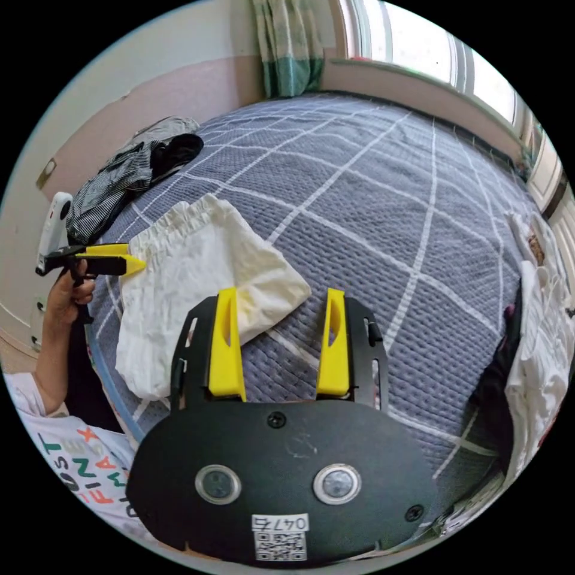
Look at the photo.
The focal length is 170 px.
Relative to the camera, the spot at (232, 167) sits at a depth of 11.8 inches.
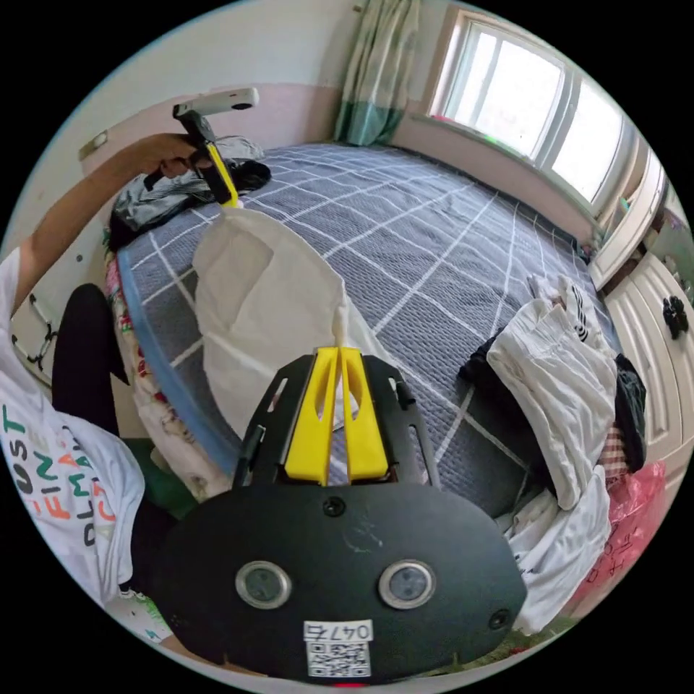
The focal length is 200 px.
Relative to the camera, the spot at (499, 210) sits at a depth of 30.8 inches.
